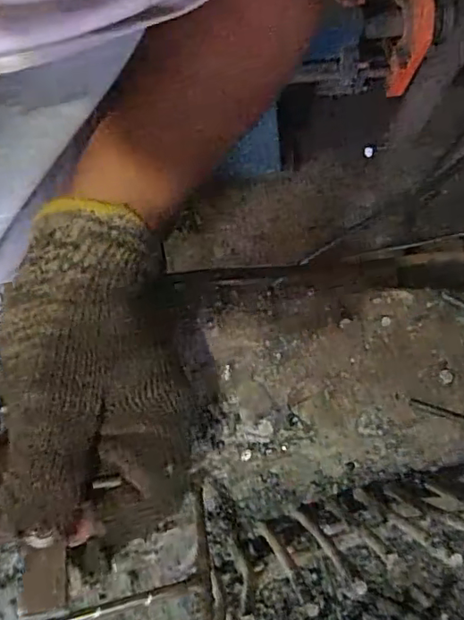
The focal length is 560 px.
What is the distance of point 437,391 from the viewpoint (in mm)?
319

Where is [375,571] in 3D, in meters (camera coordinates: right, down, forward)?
(0.076, 0.138, 0.300)

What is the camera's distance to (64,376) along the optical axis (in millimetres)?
215

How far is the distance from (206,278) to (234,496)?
122 millimetres

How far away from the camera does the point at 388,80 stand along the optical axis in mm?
998

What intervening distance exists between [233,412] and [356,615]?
12.2 cm

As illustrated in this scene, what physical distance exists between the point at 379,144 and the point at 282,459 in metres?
1.16

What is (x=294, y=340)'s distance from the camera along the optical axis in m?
0.32

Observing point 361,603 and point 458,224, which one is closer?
point 361,603

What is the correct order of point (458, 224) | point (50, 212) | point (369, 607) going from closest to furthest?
point (50, 212), point (369, 607), point (458, 224)

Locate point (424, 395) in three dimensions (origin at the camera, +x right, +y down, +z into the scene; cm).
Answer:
(10.9, 4.9, 31.9)

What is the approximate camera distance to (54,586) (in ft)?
0.71

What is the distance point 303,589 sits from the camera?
0.969ft

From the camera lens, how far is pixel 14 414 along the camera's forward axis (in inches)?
8.34

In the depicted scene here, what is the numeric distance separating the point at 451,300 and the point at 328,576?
0.17 metres

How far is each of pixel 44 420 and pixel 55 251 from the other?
2.80 inches

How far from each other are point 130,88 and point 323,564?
0.863 ft

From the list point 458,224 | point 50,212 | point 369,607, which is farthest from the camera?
point 458,224

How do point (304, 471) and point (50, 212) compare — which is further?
point (304, 471)

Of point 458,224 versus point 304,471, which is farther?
point 458,224

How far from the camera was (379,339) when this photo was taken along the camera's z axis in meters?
0.32

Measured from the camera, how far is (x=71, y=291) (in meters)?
0.23

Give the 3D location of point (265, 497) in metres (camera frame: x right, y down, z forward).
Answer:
(0.018, 0.102, 0.306)
